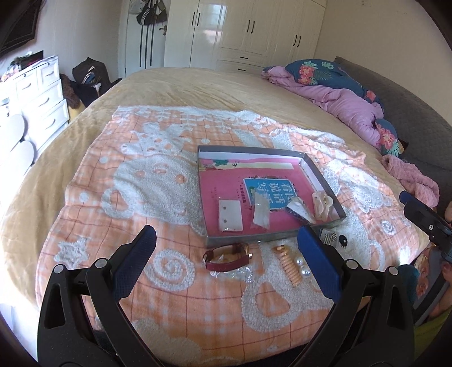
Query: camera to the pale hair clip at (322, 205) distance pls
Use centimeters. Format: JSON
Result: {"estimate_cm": 32.6}
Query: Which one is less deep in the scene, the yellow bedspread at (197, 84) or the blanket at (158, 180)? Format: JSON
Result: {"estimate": "blanket"}
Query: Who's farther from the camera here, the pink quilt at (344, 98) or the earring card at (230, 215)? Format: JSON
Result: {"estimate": "pink quilt"}
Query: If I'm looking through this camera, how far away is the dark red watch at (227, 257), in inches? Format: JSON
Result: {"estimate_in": 9.7}
